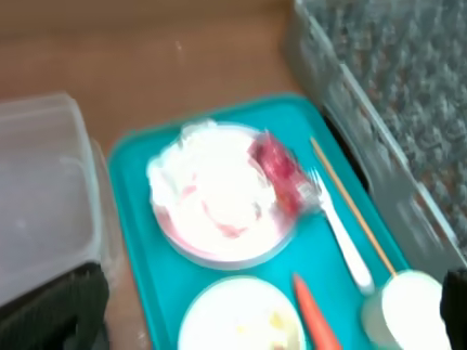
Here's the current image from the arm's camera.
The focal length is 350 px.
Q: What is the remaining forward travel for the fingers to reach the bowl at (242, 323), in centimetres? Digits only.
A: 18
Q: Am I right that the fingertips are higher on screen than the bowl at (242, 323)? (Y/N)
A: Y
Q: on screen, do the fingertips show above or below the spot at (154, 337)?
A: above
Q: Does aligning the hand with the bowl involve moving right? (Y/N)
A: N
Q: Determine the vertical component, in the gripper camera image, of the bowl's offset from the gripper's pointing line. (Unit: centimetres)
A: down 25
